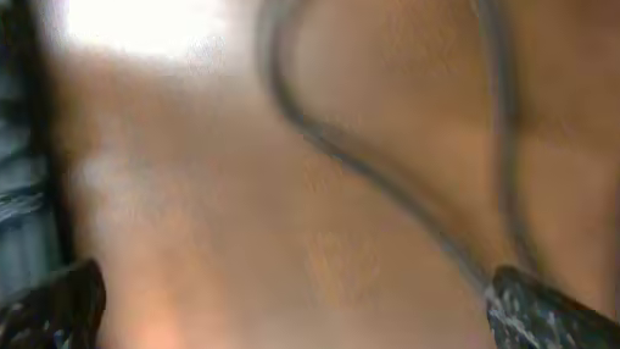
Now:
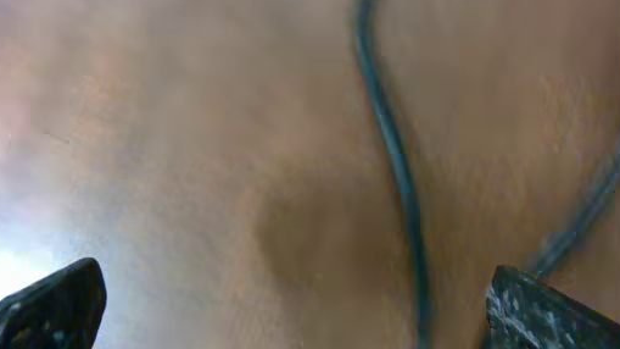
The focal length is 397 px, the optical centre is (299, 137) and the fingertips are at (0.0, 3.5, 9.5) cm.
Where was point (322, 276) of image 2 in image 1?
[384, 271]
